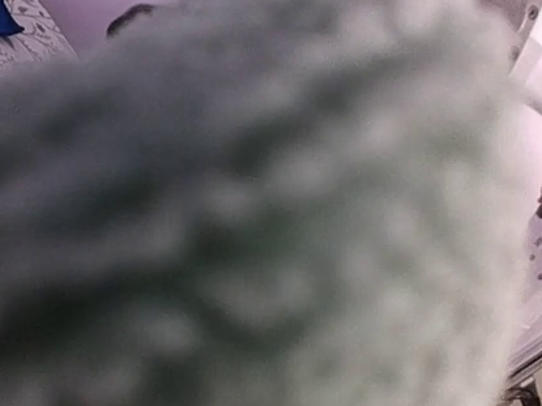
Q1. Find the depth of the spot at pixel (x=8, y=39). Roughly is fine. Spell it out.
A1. Thirty-three centimetres.

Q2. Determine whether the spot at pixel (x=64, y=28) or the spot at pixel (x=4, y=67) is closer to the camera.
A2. The spot at pixel (x=4, y=67).

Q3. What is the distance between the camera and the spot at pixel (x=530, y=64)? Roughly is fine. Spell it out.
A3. Eighteen centimetres.

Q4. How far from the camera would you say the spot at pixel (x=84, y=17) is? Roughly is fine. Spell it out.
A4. Fifty-one centimetres.

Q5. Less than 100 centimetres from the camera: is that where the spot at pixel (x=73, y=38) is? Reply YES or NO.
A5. YES.

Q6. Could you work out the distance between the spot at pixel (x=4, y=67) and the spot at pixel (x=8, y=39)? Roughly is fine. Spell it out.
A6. Five centimetres.

